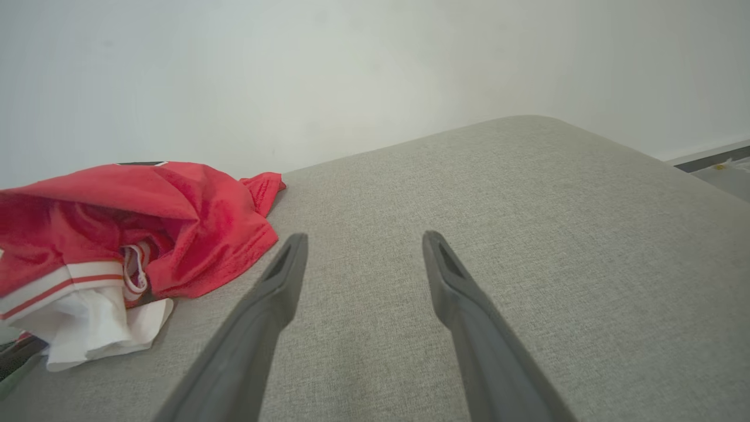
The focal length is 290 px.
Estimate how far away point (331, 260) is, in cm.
23.7
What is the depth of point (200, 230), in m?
0.221
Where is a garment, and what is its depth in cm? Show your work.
Location: (134, 234)
Endpoints: (120, 164), (160, 331)
Size in pixels = √((160 − 120)² + (331 − 164)²) = 172 px
Physical size ≈ 13.1 cm
Distance = focal length × physical size / size in pixels = 290 × 13.1 / 172 = 22.1 cm
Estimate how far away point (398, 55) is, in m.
0.512
